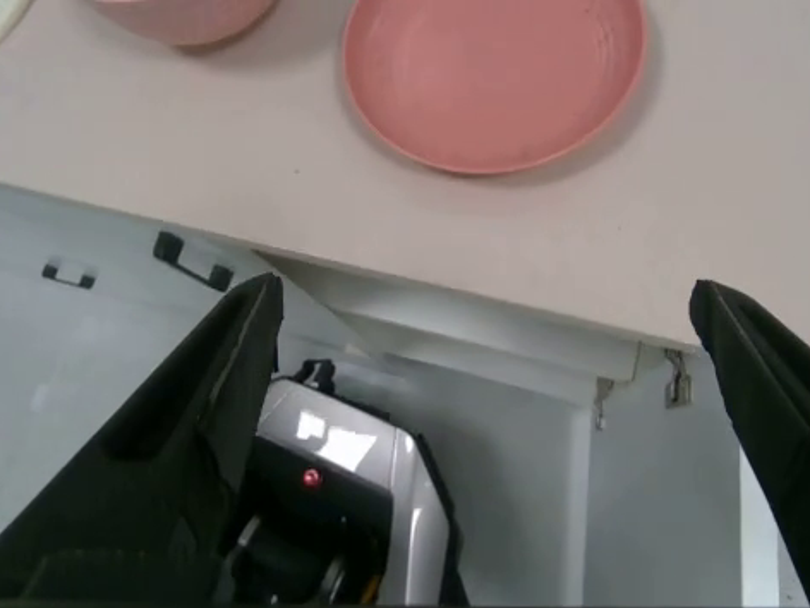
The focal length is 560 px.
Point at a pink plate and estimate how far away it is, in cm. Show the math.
Pixel: (491, 79)
Opposite edges: (349, 86), (634, 86)
Apparent span = 634 - 349 = 285 px
Actual span ≈ 16.6 cm
Depth = focal length * actual span / apparent span = 560 * 16.6 / 285 = 32.6 cm
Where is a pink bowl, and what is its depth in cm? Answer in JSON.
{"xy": [189, 24], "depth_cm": 33.0}
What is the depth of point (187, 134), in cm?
35.4
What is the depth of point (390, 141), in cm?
32.3
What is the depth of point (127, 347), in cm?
120.5
